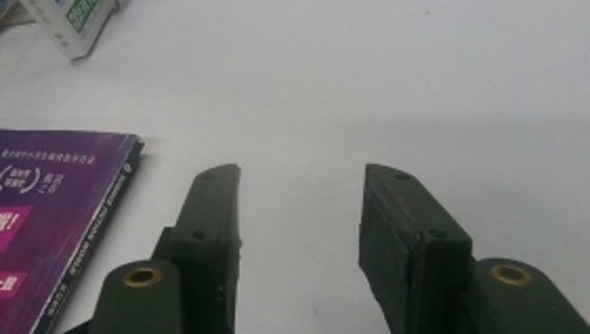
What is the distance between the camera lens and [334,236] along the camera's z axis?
16.1 centimetres

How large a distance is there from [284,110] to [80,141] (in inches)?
3.87

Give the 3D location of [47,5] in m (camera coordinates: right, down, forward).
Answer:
(-0.141, -0.092, 0.249)

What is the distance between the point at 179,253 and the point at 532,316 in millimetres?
52

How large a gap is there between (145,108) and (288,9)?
0.304 feet

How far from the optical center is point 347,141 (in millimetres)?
184

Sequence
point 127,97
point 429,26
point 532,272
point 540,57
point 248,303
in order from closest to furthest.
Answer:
point 532,272, point 248,303, point 540,57, point 429,26, point 127,97

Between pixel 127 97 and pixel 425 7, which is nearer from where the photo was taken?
pixel 425 7

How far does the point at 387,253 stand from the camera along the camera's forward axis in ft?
0.285

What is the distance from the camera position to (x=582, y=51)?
7.00 inches

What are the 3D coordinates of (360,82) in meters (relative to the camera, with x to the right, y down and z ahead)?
(0.028, -0.036, 0.200)

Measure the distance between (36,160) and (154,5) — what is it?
0.443ft

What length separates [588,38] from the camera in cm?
18.0

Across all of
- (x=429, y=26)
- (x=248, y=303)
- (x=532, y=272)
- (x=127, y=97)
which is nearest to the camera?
(x=532, y=272)

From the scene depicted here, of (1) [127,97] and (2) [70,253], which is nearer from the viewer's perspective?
(2) [70,253]

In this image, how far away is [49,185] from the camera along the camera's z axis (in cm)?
19.9

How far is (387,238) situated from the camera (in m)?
0.087

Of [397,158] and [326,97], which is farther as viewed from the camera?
[326,97]

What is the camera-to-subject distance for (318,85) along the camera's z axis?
207 millimetres

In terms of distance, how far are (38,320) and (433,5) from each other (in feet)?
0.695

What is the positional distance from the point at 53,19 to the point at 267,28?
0.420ft

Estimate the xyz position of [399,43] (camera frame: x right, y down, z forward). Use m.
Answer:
(0.046, -0.055, 0.207)

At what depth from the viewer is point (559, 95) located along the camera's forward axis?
16.9cm
